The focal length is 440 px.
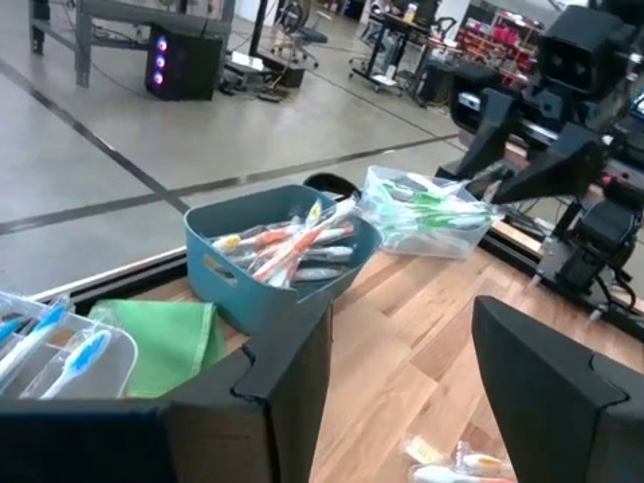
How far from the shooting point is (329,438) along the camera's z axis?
36.2 centimetres

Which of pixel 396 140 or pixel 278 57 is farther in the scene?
pixel 278 57

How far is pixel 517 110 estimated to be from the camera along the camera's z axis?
0.340m

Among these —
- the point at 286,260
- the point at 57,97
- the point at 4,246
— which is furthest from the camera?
the point at 57,97

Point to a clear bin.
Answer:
(423, 213)

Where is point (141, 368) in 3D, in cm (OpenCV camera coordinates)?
(-14.3, 10.1, 36.0)

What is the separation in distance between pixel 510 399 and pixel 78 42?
11.742 ft

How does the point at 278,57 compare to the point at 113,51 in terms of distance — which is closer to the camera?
the point at 113,51

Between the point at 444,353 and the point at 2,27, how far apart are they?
4.303 meters

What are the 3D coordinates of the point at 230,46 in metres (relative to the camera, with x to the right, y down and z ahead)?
(-0.928, -1.998, 4.557)

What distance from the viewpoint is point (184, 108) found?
334.5 centimetres

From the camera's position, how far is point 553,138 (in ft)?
1.065

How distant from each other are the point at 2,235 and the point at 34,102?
4.441 feet

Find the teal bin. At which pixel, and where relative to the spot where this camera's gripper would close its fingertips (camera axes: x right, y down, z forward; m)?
[285, 262], offset (-0.059, 0.002, 0.363)

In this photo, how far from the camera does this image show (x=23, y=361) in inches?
10.56

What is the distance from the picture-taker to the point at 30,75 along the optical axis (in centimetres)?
296.8

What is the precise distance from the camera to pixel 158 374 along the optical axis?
360 millimetres

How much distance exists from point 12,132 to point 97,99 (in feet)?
2.426

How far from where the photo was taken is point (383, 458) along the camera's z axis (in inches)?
14.11
